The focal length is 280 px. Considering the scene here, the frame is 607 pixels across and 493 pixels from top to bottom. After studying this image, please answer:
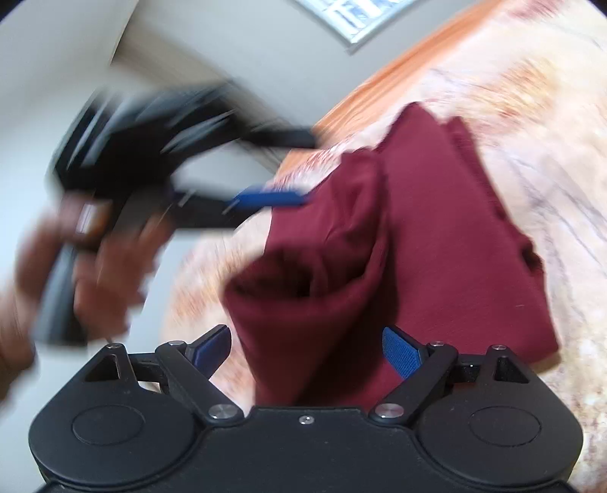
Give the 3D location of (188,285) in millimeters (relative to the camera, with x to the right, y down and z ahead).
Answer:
(-290, 59, 649)

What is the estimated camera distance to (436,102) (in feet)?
0.927

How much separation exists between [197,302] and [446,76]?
622 mm

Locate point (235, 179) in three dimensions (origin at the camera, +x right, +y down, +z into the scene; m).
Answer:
(-0.632, -0.708, 2.345)

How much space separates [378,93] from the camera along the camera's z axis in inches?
33.93

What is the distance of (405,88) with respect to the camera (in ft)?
2.333

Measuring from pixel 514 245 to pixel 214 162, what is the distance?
2.457 meters

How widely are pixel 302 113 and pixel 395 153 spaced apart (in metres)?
2.363

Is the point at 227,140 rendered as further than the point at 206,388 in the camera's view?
Yes

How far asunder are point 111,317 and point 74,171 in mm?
93

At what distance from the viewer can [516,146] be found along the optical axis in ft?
0.546

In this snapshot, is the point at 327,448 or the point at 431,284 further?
the point at 431,284

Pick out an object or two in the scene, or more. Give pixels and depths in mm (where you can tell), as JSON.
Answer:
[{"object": "window", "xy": [353, 15]}, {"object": "garment", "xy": [436, 227], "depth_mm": 187}]

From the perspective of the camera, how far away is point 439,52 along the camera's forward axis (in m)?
0.658

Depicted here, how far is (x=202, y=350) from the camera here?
95mm

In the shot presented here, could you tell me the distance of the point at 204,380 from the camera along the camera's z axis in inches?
2.66

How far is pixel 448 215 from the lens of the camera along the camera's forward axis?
180 mm

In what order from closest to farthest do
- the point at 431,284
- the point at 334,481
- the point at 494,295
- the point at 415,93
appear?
1. the point at 334,481
2. the point at 494,295
3. the point at 431,284
4. the point at 415,93
